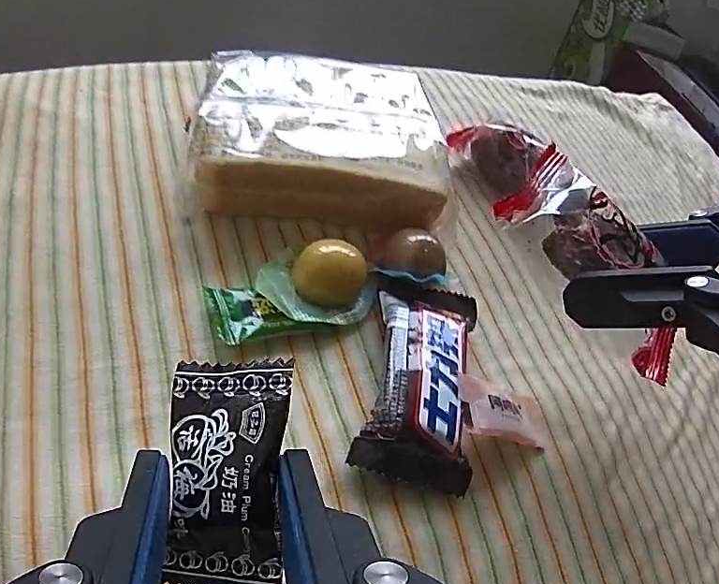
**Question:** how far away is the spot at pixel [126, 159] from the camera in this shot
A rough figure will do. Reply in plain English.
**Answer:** I'd estimate 24 cm.

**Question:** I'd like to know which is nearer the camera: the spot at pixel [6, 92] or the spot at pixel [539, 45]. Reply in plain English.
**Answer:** The spot at pixel [6, 92] is closer to the camera.

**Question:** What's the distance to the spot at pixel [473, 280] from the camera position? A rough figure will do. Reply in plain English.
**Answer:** Depth: 26 cm.

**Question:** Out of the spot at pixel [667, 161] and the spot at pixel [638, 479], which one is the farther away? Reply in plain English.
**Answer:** The spot at pixel [667, 161] is the more distant one.

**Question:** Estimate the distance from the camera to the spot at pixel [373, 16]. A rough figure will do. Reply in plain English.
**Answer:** Depth: 78 cm.

